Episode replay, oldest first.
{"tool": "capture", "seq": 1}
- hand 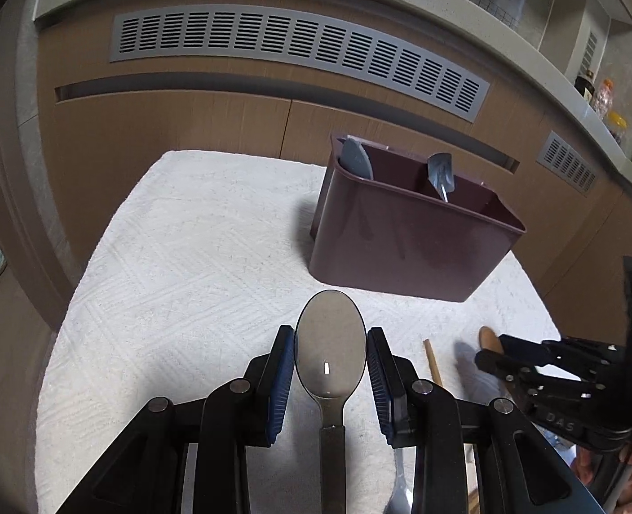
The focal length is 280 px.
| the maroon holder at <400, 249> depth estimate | 21.2 cm |
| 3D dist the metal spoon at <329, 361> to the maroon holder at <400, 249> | 12.8 cm |
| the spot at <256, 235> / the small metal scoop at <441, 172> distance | 18.9 cm |
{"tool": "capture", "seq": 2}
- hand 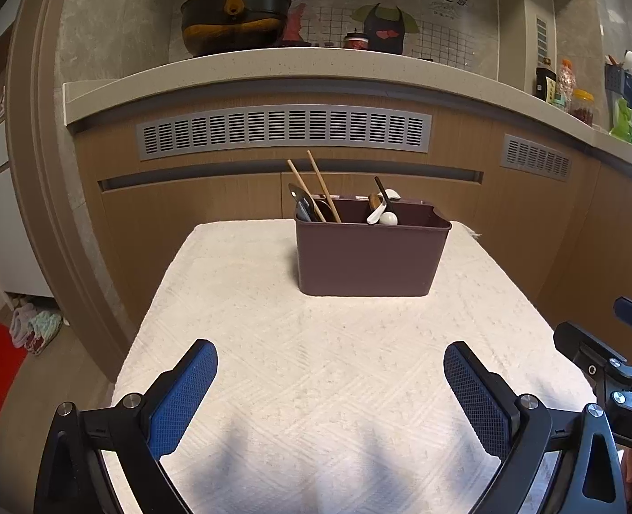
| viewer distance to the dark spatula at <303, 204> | 33.7 cm |
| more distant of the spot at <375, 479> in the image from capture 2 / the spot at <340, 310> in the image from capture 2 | the spot at <340, 310> in the image from capture 2 |
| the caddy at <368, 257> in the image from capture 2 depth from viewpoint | 32.2 cm |
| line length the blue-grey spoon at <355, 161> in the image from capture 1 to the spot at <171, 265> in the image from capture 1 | 17.0 cm |
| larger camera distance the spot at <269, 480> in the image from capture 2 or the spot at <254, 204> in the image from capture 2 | the spot at <254, 204> in the image from capture 2 |
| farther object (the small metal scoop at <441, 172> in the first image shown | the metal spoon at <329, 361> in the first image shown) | the small metal scoop |
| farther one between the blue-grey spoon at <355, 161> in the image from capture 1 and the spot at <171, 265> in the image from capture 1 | the spot at <171, 265> in the image from capture 1 |
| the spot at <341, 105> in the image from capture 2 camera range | 44.9 cm |
